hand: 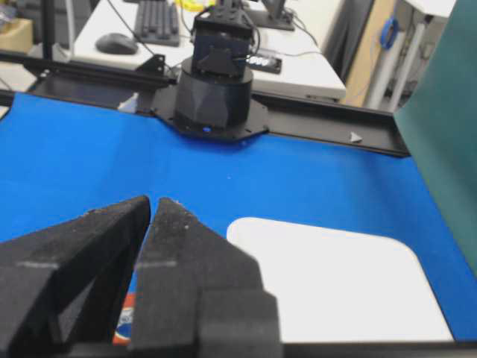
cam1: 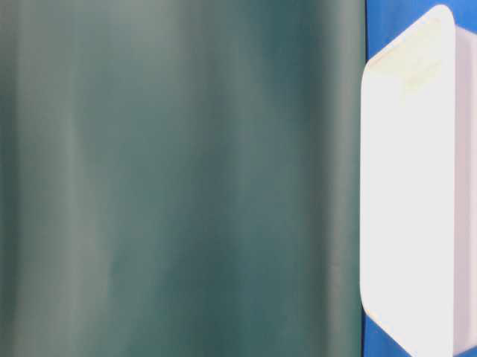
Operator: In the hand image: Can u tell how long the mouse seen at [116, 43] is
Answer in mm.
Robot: 89
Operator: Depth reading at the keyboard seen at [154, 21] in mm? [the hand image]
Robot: 1258
